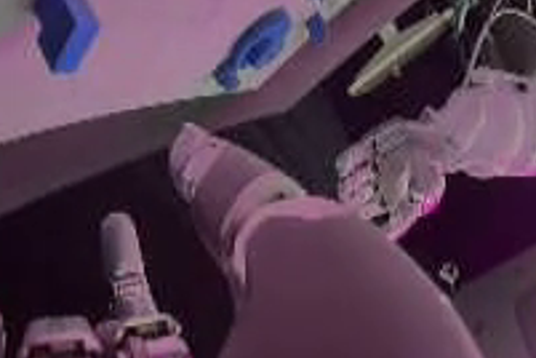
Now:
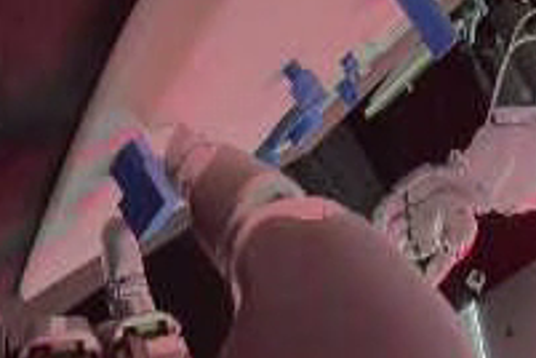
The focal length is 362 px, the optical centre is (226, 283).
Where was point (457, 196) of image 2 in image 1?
[426, 151]
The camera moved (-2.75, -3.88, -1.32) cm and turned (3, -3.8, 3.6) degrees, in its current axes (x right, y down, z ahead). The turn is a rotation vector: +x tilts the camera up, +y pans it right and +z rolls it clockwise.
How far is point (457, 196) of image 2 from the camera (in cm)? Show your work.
Same point in image 1: (426, 151)
Lens distortion: too large to triangulate
Depth by eye ≈ 38.7 cm
